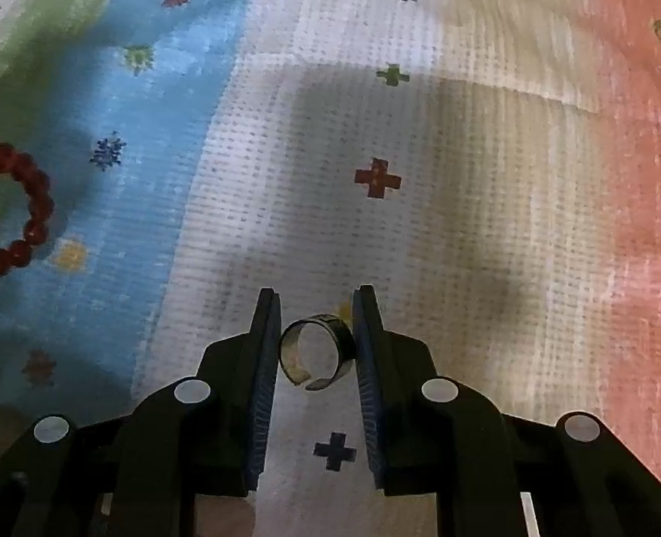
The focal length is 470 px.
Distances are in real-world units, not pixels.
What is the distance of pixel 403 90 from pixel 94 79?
0.582 ft

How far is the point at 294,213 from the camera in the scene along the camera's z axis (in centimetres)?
20.1

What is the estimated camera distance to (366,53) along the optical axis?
8.58 inches

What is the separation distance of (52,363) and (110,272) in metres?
0.055

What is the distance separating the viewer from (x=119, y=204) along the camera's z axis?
0.209 m

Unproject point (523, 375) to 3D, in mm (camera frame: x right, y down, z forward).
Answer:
(78, 46, 177)

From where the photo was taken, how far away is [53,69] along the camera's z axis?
23.5 cm

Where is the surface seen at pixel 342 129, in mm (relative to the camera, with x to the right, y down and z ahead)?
(6, -64, 209)

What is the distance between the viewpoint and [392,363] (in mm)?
94

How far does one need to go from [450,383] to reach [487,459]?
2.0cm

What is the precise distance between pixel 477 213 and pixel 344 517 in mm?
139

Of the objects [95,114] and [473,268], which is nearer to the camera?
[473,268]

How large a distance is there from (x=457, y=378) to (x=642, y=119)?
0.170m

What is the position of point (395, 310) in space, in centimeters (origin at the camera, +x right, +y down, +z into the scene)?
(2.6, 1.7, 18.6)

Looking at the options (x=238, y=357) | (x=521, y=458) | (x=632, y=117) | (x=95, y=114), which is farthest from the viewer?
(x=95, y=114)

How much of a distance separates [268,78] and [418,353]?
172mm

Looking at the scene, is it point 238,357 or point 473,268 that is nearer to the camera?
point 238,357

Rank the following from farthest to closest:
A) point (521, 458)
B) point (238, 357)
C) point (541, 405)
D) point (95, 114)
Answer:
point (95, 114) > point (541, 405) > point (238, 357) > point (521, 458)

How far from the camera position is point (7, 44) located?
24.7 cm

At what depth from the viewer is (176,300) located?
0.196m

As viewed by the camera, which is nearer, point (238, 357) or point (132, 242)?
point (238, 357)

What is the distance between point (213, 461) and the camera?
72 millimetres

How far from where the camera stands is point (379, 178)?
20.1 cm
